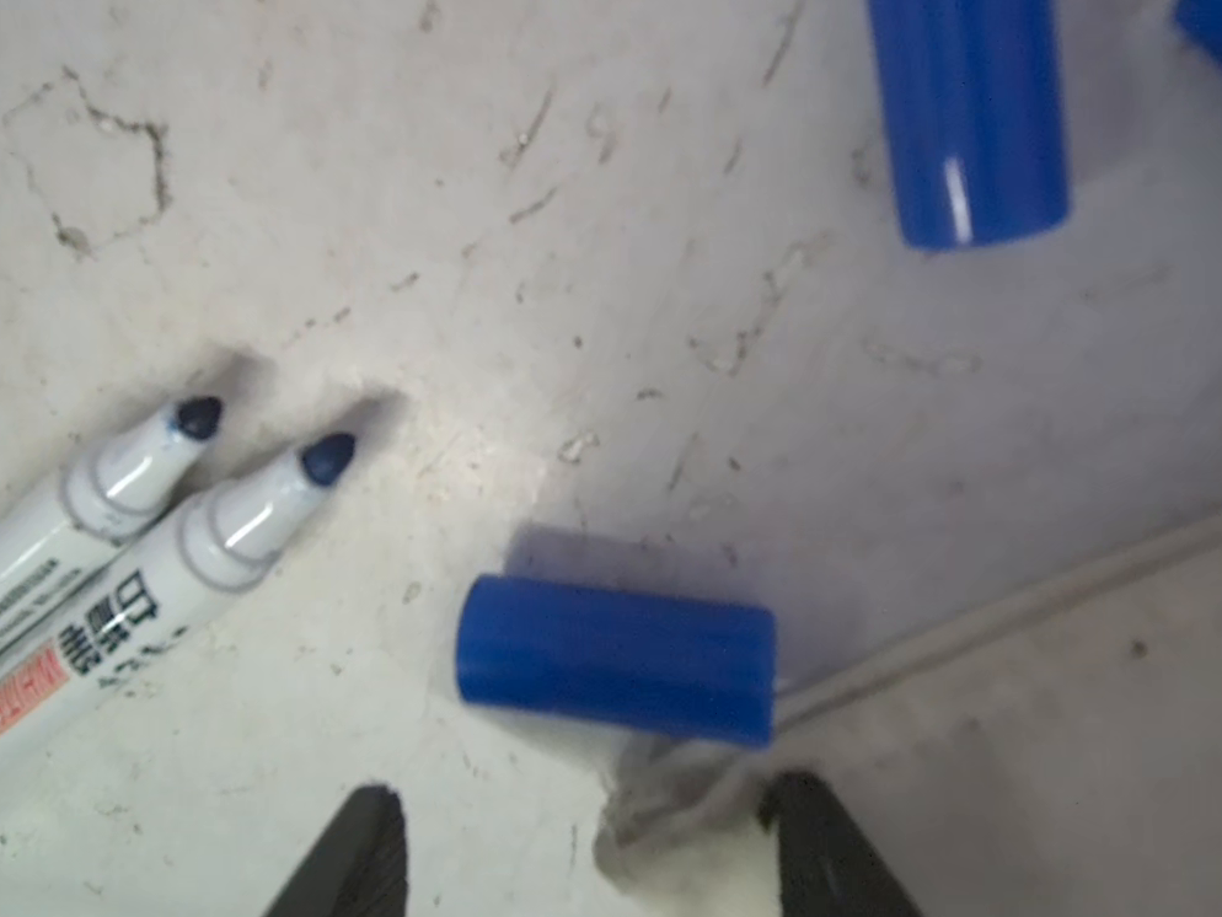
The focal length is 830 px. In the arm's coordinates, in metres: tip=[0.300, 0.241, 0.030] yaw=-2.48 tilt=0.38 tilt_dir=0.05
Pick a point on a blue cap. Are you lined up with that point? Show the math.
Blue cap: at (612, 659)
Going straight down, the gripper lands at: (597, 751)
Offset right in the picture ≈ 0.006 m
Offset up in the picture ≈ 0.021 m
Picture right, in the arm's axes = (cos(yaw), sin(yaw)) = (cos(-2.48), sin(-2.48)) = (-0.789, -0.614)
Picture up, in the arm's axes = (-sin(yaw), cos(yaw)) = (0.614, -0.789)
Move = offset right * picture right + offset up * picture up = 0.006 * (-0.789, -0.614) + 0.021 * (0.614, -0.789) = (0.008, -0.020) m
Target = tip + move = (0.300, 0.241) + (0.008, -0.020) = (0.308, 0.221) m
Distance to move = sqrt(0.008^2 + (-0.020)^2) = 0.022 m
Lined up (within 0.02 m)? 0.022 >= 0.02, so no
